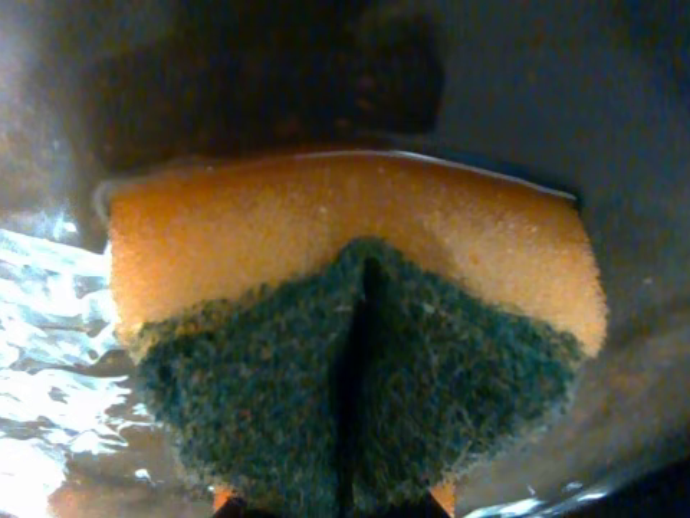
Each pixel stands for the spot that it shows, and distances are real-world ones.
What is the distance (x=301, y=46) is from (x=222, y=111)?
0.012 m

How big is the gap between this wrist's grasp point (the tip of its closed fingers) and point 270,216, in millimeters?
54

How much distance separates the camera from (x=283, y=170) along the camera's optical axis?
0.060m

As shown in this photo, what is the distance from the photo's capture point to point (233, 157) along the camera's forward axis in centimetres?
6.1

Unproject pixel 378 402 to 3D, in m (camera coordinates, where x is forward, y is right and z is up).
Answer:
(0.060, 0.004, -0.018)

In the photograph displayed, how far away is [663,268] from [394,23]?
0.062 m

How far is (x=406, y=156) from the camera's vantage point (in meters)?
0.063

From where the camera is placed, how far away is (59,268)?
0.232ft

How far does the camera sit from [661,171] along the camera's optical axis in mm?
67

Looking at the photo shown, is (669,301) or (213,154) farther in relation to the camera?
(669,301)

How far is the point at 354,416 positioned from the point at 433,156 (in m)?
0.037

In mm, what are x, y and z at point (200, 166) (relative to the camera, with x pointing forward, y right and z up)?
(61, -19, 12)

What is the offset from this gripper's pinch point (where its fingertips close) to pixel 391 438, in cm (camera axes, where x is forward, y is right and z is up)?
(-3.5, 0.9, 1.1)

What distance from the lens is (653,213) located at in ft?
0.237

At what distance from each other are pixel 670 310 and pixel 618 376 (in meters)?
0.020

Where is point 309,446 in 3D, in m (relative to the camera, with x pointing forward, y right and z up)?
(0.060, -0.005, -0.024)

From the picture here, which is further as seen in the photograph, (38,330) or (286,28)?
(38,330)

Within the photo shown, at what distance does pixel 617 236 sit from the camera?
7.5 centimetres

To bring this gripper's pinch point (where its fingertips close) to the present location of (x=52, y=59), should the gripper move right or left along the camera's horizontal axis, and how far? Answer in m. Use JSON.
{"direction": "left", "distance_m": 0.030}

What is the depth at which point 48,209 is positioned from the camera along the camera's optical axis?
6.4 centimetres

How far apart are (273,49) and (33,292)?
5.5 cm

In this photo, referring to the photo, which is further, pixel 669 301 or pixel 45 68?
pixel 669 301

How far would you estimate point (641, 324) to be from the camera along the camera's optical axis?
0.089 metres
